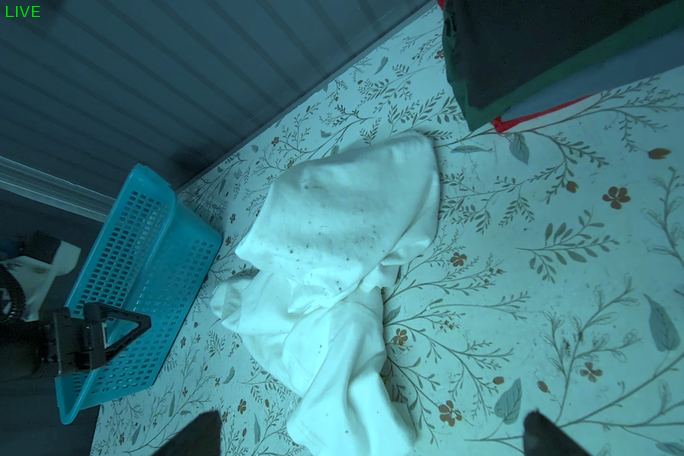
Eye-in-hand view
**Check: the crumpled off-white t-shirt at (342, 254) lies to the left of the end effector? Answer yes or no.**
Yes

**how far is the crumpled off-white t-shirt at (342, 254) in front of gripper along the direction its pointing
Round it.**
20 centimeters

